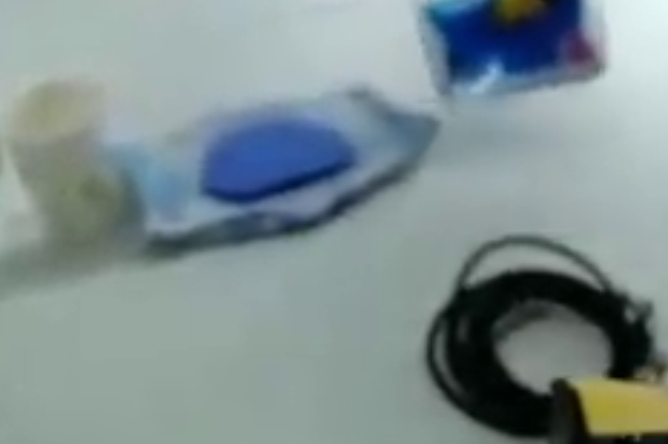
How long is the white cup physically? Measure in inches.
approximately 3.9 in
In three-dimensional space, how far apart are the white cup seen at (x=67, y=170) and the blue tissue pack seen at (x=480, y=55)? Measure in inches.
approximately 11.4 in
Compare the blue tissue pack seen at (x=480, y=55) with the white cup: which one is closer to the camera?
the white cup
